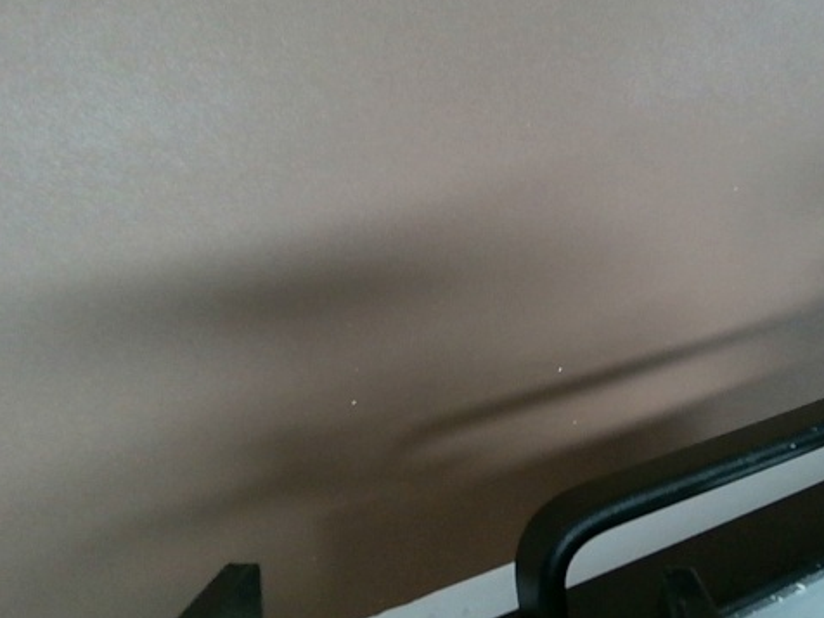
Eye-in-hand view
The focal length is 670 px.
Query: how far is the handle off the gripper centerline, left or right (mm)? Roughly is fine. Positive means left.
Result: -43
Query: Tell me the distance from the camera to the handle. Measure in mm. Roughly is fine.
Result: 163
